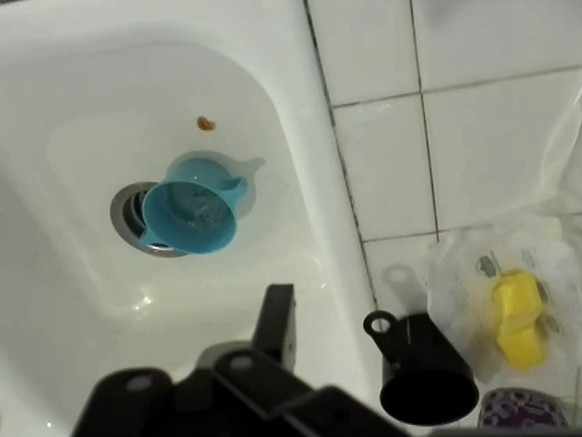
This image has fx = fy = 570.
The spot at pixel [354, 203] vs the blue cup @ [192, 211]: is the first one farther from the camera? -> no
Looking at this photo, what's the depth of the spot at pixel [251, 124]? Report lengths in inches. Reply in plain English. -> Looks like 22.5 in.
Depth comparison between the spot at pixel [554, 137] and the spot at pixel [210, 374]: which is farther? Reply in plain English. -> That's the spot at pixel [554, 137].
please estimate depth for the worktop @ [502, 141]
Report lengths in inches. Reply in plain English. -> That's 14.0 in.
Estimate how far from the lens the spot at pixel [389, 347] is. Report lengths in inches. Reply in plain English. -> The spot at pixel [389, 347] sits about 15.7 in away.
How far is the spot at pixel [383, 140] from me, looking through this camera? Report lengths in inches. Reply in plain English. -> Estimated at 14.3 in.
